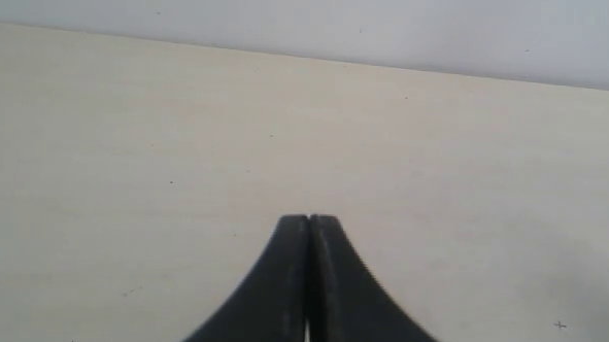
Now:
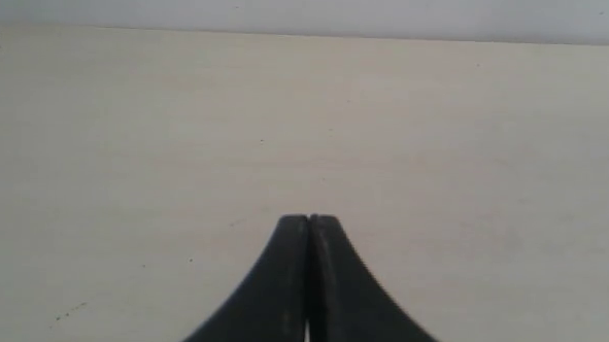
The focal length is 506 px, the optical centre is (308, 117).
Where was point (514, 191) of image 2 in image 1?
[428, 252]
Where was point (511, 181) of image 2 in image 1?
[426, 240]
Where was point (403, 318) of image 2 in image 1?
on the gripper
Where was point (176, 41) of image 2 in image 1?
[84, 46]
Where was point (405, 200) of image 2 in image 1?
hidden
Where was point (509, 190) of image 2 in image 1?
[423, 250]
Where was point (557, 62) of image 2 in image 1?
[481, 99]
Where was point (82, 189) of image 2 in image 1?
out of view
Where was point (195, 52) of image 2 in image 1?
[105, 61]
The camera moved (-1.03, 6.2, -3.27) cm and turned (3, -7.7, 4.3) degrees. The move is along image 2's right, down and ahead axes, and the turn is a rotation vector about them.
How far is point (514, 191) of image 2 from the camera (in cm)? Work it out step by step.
Same point in image 1: (428, 252)
Lens distortion: small
Without the rotation = (428, 252) rotated by (-3, 7.7, -4.3) degrees = (517, 275)
Shift in y = 275 - 191 = 84 px
Pixels from centre = 275 - 117 = 158 px
Depth = (focal length * move down - pixels from centre * move ahead) / shift = (506 * 6.2 - 158 * (-3.27)) / 84 = (3137.2 - (-516.66)) / 84 = 3653.86 / 84 = 43.5 cm
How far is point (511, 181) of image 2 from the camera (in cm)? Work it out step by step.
Same point in image 1: (426, 240)
Lens distortion: small
Without the rotation = (426, 240) rotated by (-3, 7.7, -4.3) degrees = (513, 262)
Shift in y = 262 - 181 = 81 px
Pixels from centre = 262 - 117 = 145 px
Depth = (focal length * move down - pixels from centre * move ahead) / shift = (506 * 6.2 - 145 * (-3.27)) / 81 = (3137.2 - (-474.15)) / 81 = 3611.35 / 81 = 44.6 cm
